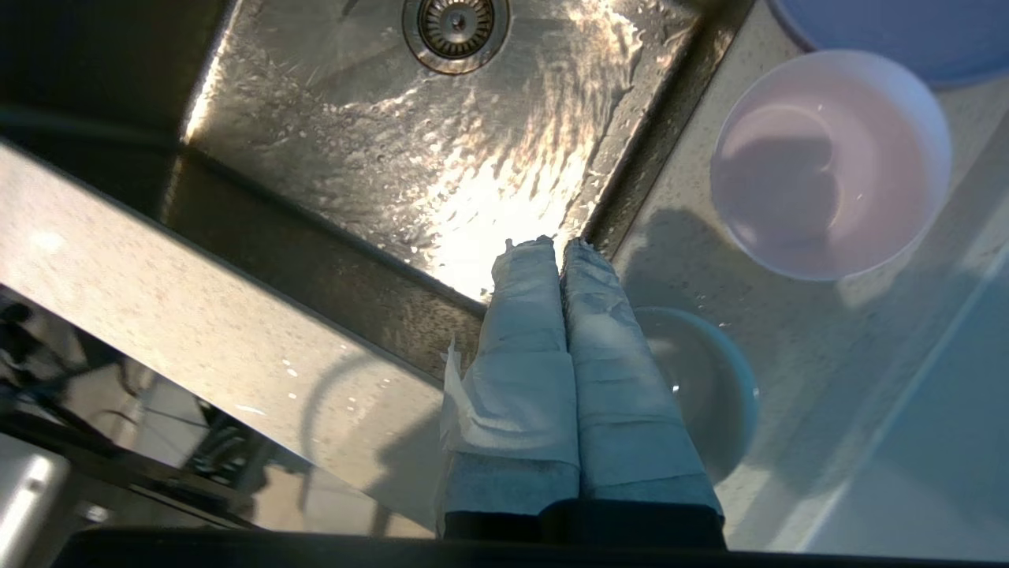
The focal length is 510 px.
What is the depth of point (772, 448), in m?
0.332
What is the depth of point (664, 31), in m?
0.534
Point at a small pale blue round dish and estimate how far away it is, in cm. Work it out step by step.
Pixel: (709, 394)
Edges: (677, 309), (745, 454)
Apparent span = sqrt((745 - 677)^2 + (454 - 309)^2) = 160 px
Physical span: about 9.3 cm
Depth = focal length * physical span / apparent span = 510 * 9.3 / 160 = 29.6 cm
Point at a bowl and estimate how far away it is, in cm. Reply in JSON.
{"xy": [828, 161], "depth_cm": 30.3}
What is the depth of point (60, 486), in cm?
42.9
